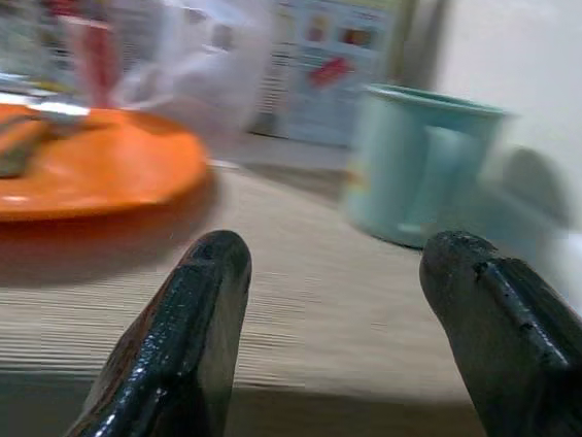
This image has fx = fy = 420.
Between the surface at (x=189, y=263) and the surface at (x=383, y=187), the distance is 18.9 centimeters.
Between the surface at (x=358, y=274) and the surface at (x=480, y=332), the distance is 12.9 centimeters.
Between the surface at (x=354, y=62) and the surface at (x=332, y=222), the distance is 21.7 centimeters.
